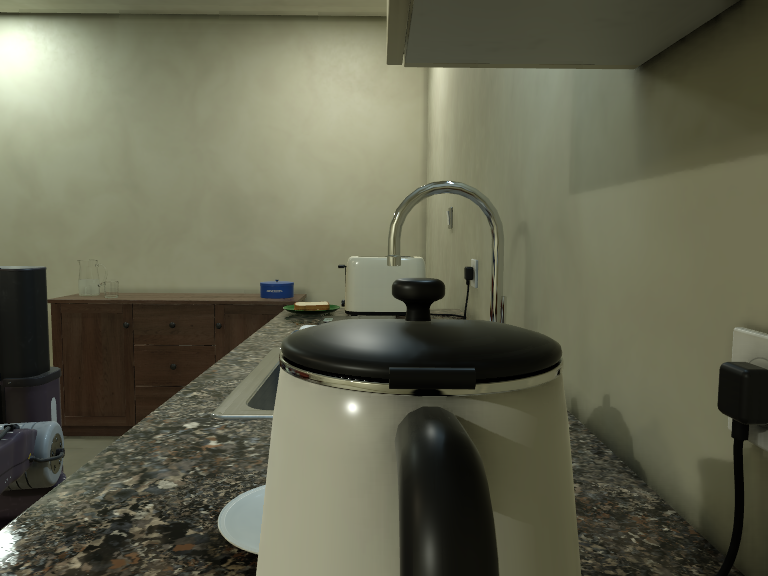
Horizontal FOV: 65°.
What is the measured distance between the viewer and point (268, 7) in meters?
3.554

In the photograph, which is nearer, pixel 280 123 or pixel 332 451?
pixel 332 451

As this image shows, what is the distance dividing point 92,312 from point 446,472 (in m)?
3.653

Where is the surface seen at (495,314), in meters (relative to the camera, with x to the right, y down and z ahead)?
(0.204, 0.049, 1.108)

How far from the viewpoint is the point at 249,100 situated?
12.201ft

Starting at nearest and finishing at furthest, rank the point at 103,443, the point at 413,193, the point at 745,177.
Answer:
the point at 745,177 → the point at 413,193 → the point at 103,443

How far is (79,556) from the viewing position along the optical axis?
0.491m

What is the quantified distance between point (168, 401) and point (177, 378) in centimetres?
265.2

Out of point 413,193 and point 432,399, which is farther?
point 413,193

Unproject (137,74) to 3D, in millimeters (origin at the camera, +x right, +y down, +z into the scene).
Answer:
(-1509, -1307, 3701)

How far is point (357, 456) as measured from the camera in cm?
20.6

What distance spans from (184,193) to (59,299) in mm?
949

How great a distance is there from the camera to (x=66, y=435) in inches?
137.73

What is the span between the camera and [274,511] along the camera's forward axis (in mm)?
233

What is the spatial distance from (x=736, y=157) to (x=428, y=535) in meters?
0.473

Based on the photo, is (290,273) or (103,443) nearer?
(103,443)

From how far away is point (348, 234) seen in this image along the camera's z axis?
3794 mm

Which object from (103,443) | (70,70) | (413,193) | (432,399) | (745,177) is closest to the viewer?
(432,399)

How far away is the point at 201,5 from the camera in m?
3.531

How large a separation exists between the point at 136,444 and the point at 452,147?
76.13 inches

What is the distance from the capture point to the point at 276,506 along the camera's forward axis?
0.232 metres

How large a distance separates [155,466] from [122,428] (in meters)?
3.141

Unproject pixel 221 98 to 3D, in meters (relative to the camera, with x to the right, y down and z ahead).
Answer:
(-0.999, -1.165, 3.717)
